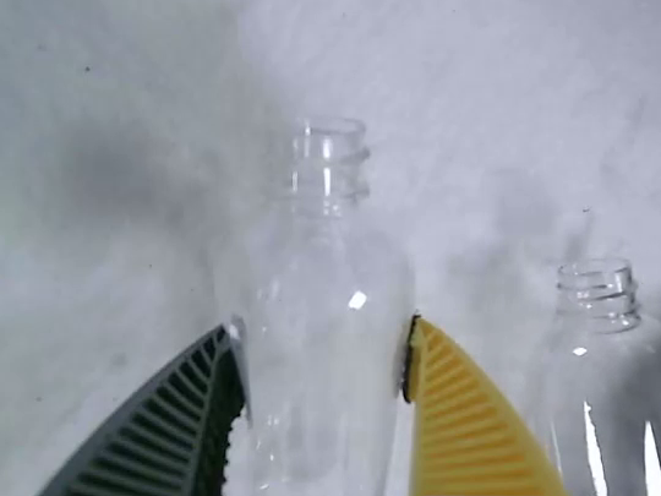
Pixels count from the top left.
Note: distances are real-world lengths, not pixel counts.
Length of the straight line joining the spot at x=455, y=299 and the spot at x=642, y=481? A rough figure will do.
Roughly 8 centimeters.
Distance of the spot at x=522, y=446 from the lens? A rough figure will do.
Its depth is about 9 centimeters.
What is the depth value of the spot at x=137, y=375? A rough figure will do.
Maybe 15 centimeters.
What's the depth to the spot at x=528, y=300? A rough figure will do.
Roughly 17 centimeters.
